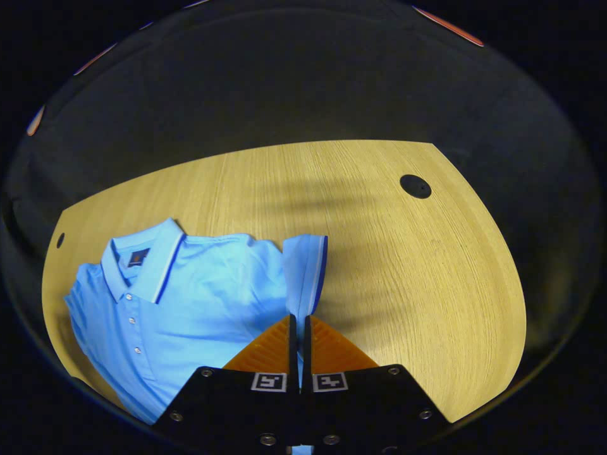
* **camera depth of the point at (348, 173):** 11.9in
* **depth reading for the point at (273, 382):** 2.3in
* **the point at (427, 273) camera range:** 7.6in
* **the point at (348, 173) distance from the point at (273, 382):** 12.0in
